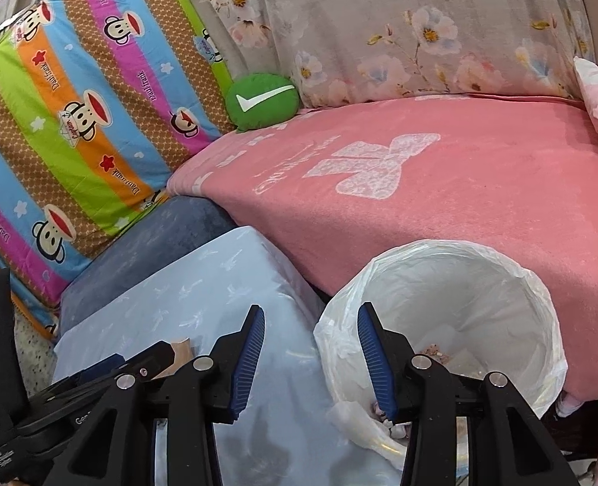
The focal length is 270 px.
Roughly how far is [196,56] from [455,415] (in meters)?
1.375

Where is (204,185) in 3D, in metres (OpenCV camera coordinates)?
(-0.300, -0.182, 0.801)

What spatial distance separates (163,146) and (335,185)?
34.84 inches

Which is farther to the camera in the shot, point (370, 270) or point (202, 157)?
point (202, 157)

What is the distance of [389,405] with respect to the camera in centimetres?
6.6

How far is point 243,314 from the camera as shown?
35.7 cm

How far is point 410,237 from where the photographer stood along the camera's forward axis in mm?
325

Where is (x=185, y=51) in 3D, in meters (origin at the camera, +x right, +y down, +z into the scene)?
(-0.521, -0.864, 0.897)

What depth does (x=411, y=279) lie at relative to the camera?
12.66 inches

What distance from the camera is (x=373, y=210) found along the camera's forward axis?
367mm

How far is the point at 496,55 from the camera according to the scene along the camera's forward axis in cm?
46.3

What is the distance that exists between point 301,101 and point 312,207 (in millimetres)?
942

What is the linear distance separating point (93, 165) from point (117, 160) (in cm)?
10.4

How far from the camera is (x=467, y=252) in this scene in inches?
10.45

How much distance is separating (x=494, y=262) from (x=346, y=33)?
0.919 metres

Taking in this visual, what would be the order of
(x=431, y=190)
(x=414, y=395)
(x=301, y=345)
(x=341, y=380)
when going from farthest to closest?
(x=431, y=190), (x=301, y=345), (x=341, y=380), (x=414, y=395)

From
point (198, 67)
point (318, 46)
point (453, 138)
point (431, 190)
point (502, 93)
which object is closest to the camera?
point (431, 190)

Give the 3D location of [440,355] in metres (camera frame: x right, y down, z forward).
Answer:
(0.236, 0.189, 0.374)

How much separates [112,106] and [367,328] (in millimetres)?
1142

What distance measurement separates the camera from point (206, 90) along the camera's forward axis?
105.0 centimetres

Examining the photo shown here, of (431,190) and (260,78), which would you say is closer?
(431,190)

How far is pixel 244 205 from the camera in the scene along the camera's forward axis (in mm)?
624

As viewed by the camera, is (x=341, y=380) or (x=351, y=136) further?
(x=351, y=136)
